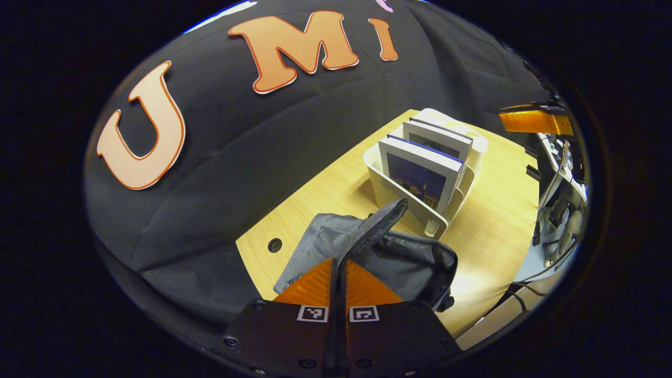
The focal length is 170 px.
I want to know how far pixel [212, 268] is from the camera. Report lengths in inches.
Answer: Pixel [212, 268] sits about 20.1 inches away.
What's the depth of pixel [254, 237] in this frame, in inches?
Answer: Maybe 21.5 inches.
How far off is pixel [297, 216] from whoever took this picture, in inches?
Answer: 21.8 inches from the camera.
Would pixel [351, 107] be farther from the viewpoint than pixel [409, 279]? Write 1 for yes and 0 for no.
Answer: 1
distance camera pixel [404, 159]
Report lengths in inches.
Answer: I'd estimate 11.4 inches.
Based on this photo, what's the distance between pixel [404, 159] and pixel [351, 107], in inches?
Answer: Straight line: 15.4 inches.
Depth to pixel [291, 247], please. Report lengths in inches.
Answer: Pixel [291, 247] sits about 18.8 inches away.
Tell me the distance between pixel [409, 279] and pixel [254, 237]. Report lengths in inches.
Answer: I get 20.7 inches.
